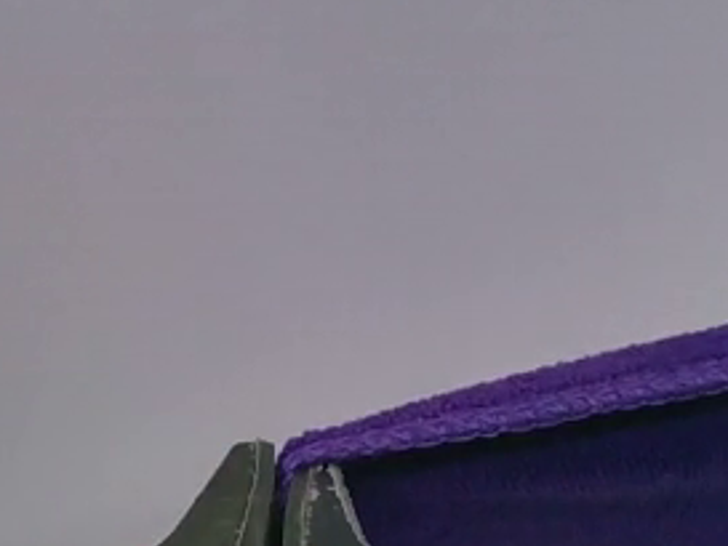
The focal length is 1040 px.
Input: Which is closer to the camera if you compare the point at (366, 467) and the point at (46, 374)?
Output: the point at (366, 467)
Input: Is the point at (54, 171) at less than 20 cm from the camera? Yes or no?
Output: no
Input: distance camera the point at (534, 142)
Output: around 62.5 cm
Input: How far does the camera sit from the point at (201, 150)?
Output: around 57.9 cm
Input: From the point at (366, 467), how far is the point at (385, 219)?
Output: around 49.8 cm
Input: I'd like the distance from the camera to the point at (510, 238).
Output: around 66.6 cm
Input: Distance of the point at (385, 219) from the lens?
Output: around 63.5 cm
